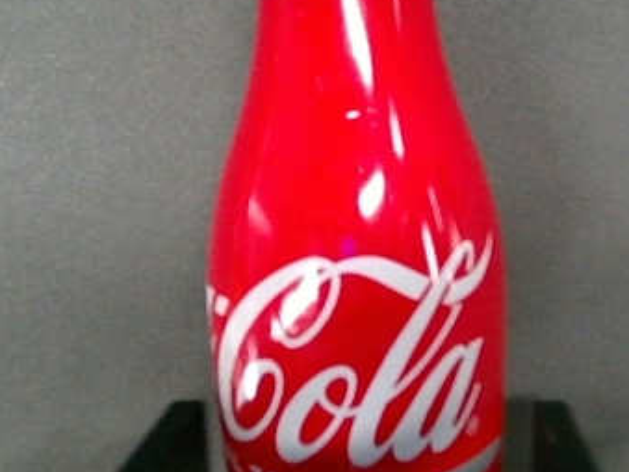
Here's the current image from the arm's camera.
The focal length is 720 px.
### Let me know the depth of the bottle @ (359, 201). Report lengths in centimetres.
~9.9 centimetres

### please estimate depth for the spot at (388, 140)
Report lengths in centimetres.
~10.0 centimetres

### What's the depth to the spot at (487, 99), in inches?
~5.6 inches

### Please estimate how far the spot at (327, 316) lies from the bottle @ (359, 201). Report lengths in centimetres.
~1.6 centimetres

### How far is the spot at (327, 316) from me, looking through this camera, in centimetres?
~9.9 centimetres

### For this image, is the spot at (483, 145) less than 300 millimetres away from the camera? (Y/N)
Y

